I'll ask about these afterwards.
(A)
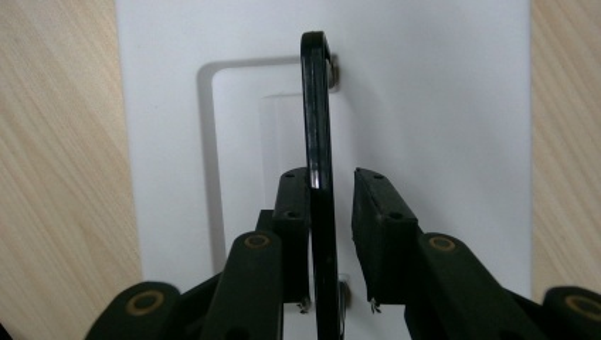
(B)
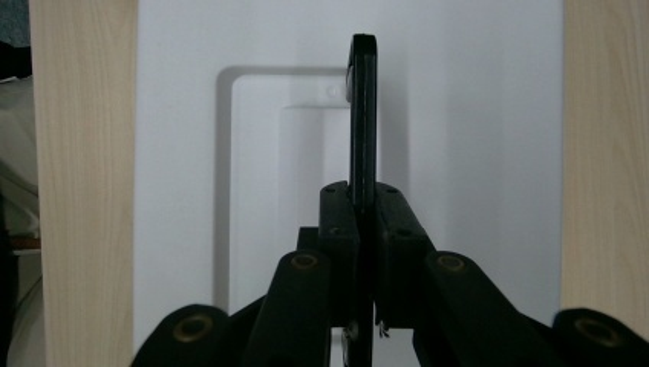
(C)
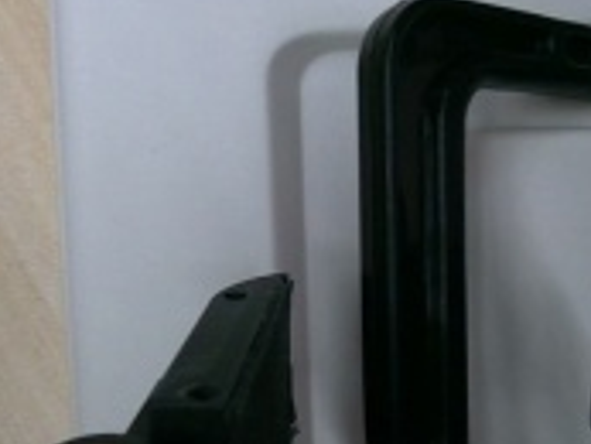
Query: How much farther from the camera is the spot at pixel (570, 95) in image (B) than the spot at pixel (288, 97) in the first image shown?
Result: 0.127 meters
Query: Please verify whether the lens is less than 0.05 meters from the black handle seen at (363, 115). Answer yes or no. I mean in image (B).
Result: no
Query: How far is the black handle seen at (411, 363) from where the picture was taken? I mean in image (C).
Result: 0.088 meters
